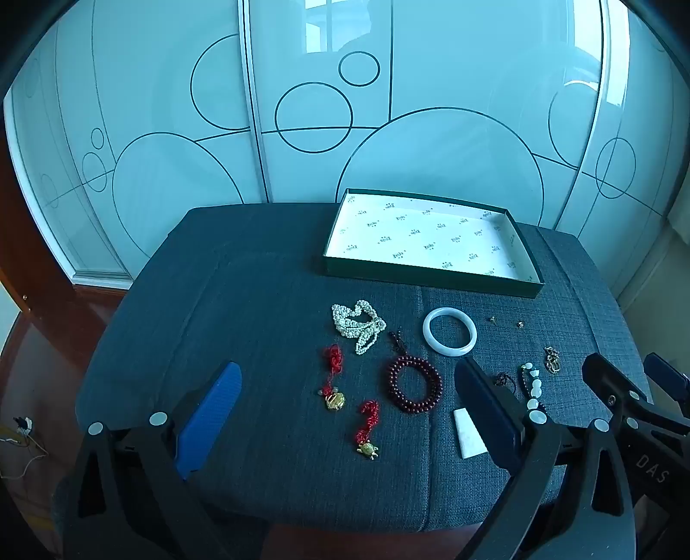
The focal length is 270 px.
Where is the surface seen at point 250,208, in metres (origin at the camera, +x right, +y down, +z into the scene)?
(-0.207, -0.170, 0.520)

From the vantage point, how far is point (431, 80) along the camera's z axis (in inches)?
13.62

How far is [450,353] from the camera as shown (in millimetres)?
278

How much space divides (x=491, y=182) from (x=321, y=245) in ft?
1.271

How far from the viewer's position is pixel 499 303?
335 mm

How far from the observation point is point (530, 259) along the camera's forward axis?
36.0cm

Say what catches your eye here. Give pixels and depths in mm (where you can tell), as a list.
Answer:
- grey cushion (268, 302): 344 mm
- pearl strand (357, 324)
- empty green box (431, 282): 352 mm
- dark red bead bracelet (415, 384)
- white bangle (450, 337)

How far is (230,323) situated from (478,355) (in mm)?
313

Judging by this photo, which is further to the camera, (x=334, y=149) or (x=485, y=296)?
(x=334, y=149)

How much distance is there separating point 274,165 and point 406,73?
32.8 centimetres

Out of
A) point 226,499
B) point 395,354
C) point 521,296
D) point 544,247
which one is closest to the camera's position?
point 226,499

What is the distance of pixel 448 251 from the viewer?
1.345ft

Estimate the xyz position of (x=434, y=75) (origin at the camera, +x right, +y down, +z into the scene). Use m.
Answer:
(0.153, -0.379, 0.336)

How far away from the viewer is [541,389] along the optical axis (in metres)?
0.240

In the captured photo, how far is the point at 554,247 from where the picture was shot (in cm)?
43.0

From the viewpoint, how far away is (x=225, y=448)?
0.211 meters

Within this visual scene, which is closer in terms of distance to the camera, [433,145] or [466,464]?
[466,464]

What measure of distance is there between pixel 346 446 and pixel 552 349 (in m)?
0.294
